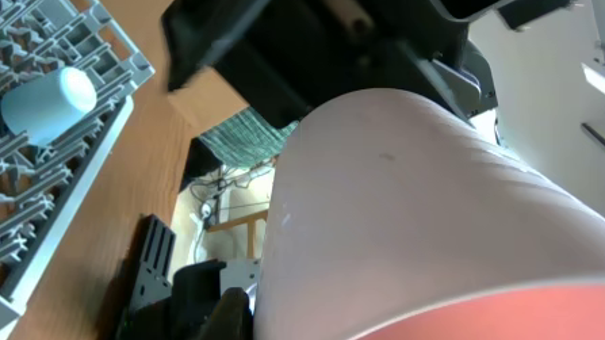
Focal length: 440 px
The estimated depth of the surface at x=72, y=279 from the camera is 50.7 cm.
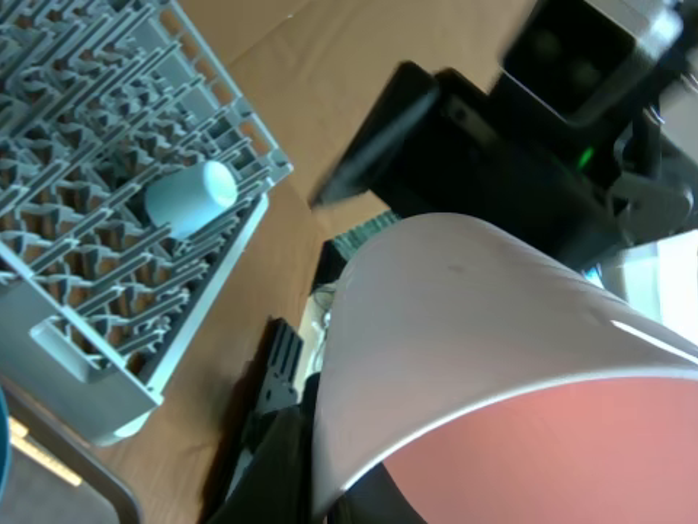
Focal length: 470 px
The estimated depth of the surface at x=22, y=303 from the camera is 32.5 cm.
